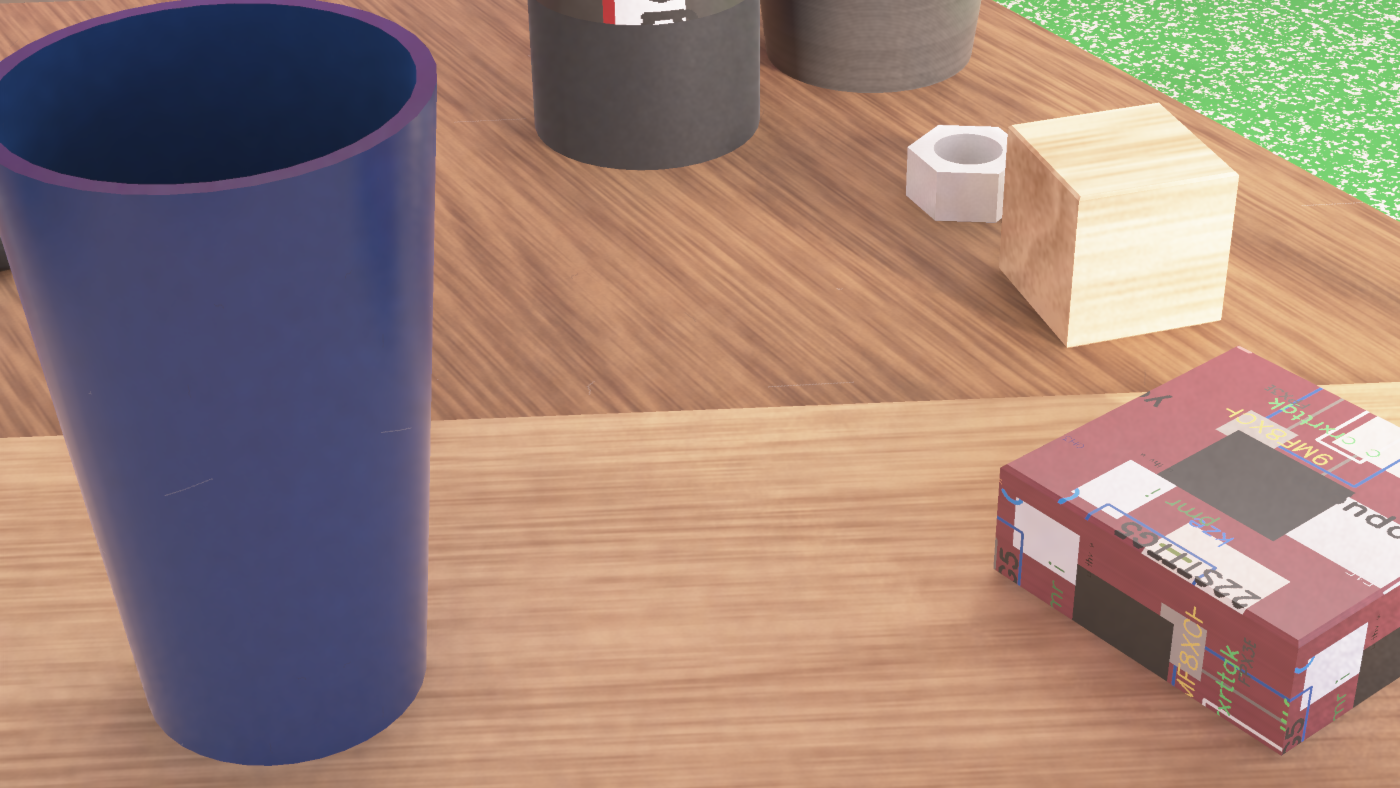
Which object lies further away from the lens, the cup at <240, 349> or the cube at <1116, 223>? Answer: The cube.
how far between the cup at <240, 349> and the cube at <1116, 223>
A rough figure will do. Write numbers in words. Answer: Nine inches.
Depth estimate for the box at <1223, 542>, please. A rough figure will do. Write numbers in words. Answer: Fifteen inches.
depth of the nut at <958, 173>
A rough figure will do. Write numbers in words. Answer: Twenty-two inches.
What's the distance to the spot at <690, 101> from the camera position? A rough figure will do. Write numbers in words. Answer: Twenty-three inches.
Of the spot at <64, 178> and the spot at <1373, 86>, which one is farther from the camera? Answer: The spot at <1373, 86>.
